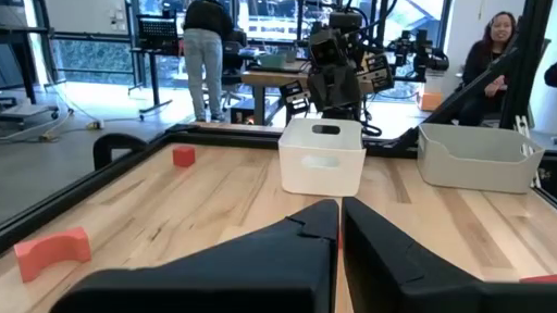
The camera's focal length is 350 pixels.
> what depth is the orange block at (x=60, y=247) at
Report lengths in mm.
379 millimetres.
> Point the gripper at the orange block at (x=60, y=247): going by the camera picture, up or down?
Down.
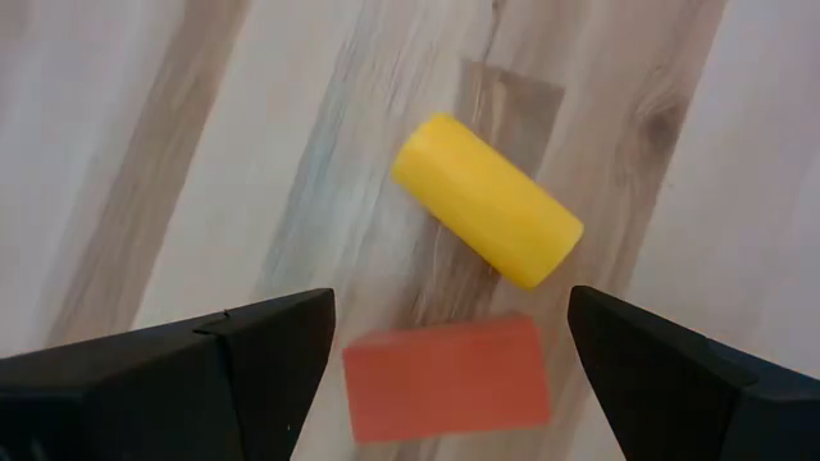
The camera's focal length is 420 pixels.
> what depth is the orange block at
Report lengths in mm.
133 millimetres.
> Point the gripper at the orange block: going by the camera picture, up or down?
Down.
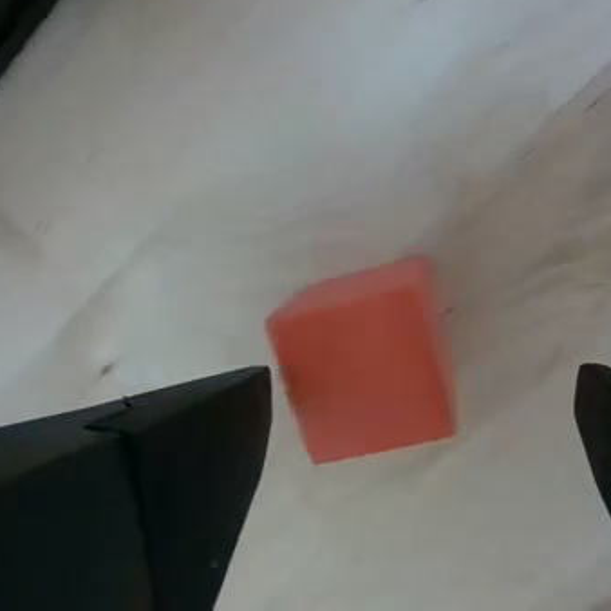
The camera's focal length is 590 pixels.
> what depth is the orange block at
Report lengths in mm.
108 millimetres.
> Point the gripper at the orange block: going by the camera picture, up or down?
Up.
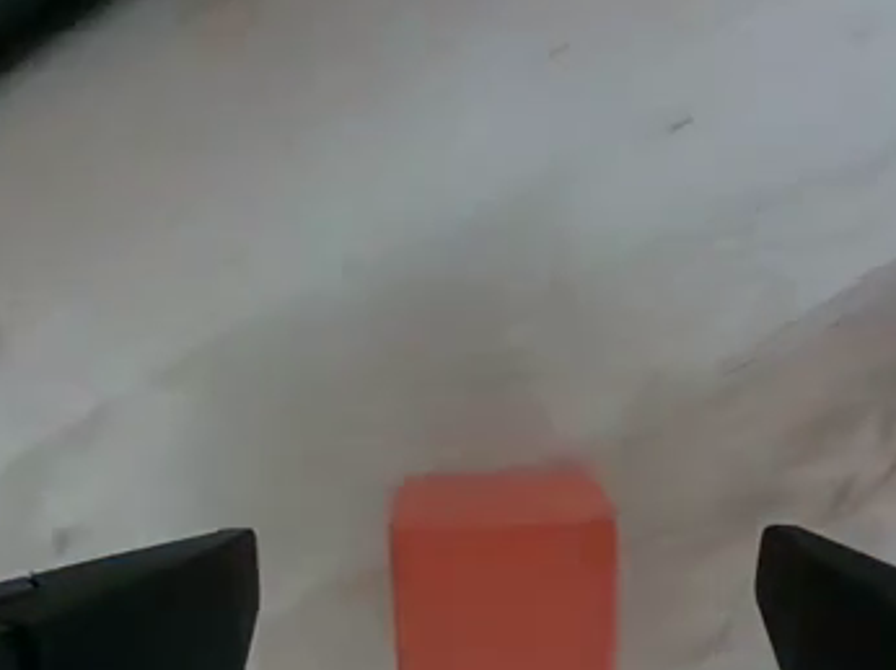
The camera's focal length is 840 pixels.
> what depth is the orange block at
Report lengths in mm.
109 millimetres.
